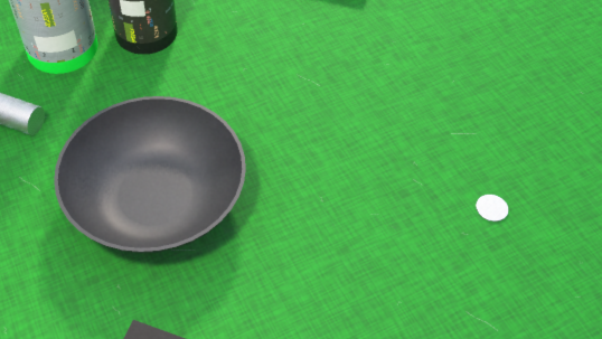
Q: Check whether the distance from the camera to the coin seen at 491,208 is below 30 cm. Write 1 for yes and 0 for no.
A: 0
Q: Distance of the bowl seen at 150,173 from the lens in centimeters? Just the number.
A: 65.1
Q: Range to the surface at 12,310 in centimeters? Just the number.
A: 57.5
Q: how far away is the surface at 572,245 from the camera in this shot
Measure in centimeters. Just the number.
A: 63.5
